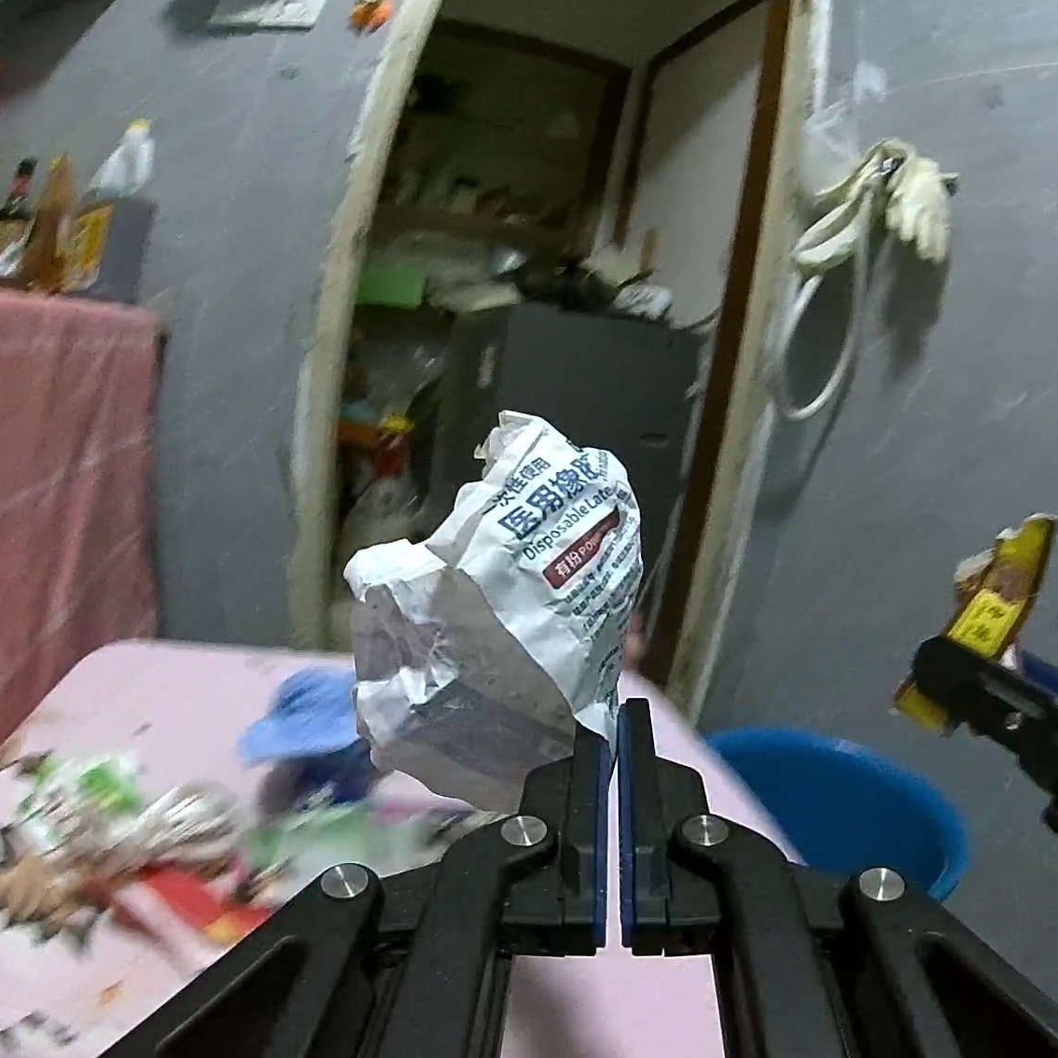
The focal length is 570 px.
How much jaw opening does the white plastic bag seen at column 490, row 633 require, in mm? 61 mm.
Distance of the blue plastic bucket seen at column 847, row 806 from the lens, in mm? 513 mm.
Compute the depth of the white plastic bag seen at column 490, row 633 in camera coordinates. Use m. 0.106 m.
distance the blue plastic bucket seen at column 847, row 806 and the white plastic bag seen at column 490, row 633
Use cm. 54.0 cm.
